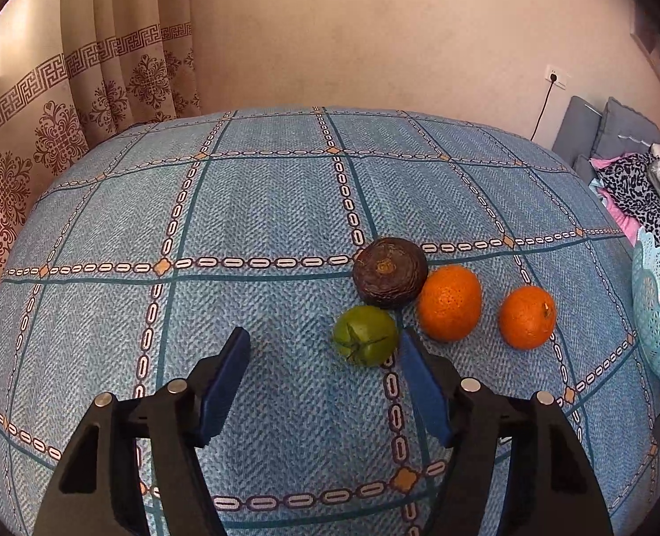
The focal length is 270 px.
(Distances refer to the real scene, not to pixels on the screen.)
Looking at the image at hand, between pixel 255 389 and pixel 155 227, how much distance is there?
5.34 inches

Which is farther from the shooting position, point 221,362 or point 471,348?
point 471,348

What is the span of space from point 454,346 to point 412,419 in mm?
48

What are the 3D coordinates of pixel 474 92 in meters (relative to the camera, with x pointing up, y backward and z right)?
(0.720, -0.842, 0.609)

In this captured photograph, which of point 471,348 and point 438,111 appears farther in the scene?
point 438,111

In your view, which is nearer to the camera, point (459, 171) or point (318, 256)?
point (318, 256)

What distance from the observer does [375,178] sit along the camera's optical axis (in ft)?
0.72

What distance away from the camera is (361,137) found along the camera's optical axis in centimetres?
27.9

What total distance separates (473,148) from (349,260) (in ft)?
0.88

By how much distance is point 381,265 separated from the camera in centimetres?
14.3

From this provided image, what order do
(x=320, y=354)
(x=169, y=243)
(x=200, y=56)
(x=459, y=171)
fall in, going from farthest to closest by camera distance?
(x=200, y=56), (x=459, y=171), (x=169, y=243), (x=320, y=354)

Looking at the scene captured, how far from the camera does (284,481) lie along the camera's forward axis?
0.09 metres

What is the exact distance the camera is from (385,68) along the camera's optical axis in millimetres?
781

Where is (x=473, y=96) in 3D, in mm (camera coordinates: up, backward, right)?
(710, -857, 607)

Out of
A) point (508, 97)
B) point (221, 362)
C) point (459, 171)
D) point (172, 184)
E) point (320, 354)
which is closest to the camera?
point (221, 362)

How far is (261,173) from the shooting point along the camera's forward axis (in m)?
0.21

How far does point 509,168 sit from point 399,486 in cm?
34.4

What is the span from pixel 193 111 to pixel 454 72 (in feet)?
3.29

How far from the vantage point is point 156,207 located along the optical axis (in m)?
0.18

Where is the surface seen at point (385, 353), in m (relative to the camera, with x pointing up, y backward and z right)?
(-0.038, -0.117, 0.025)

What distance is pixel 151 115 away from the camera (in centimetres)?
48.2

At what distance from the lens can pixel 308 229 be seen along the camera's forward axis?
180mm

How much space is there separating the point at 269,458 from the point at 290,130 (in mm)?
301
